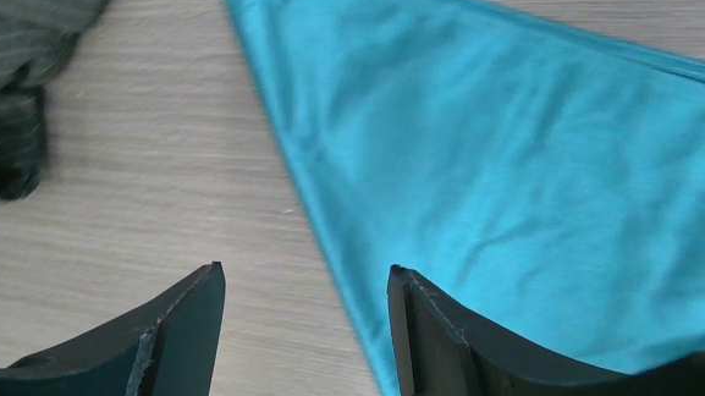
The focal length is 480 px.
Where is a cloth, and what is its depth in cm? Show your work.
Location: (478, 144)
Edges: (303, 203), (665, 52)
Size in pixels = sqrt((665 - 303)^2 + (203 - 52)^2) = 392 px
Real size ≈ 20.8 cm
Distance from the camera = focal length * real size / size in pixels = 480 * 20.8 / 392 = 25.5 cm
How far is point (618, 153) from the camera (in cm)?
25.0
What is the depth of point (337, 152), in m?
0.289
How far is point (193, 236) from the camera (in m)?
0.332
